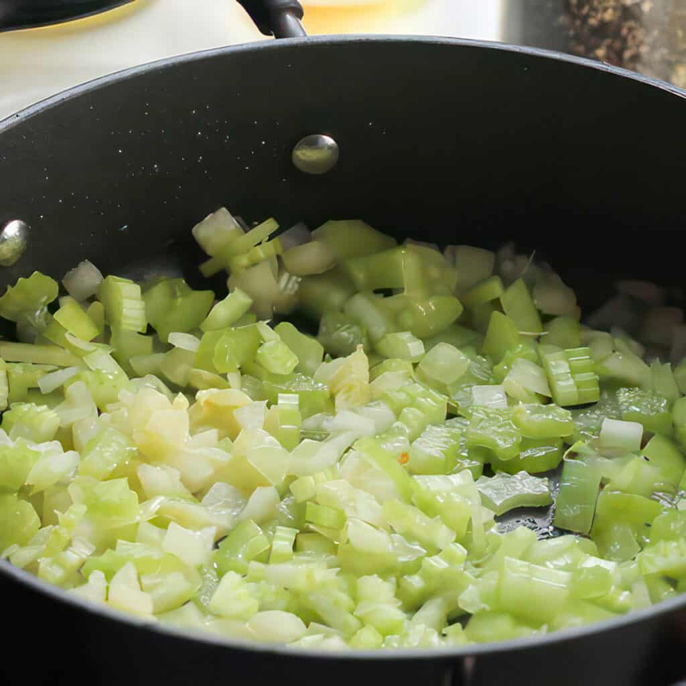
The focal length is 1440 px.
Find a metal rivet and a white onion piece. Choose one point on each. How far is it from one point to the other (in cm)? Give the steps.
Metal rivet: pixel (315, 153), depth ≈ 41.4 cm
White onion piece: pixel (309, 258), depth ≈ 42.6 cm
Difference in the image plane ≈ 3.0 cm
Depth difference = 42.6 - 41.4 = 1.2 cm
Distance = sqrt(difference in the image plane^2 + depth difference^2) = sqrt(3.0^2 + 1.2^2) = 3.2 cm
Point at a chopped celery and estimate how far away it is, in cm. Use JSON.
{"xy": [514, 491], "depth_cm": 38.5}
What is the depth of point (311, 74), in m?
0.40
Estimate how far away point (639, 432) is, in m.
0.39
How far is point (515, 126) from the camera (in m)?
0.41
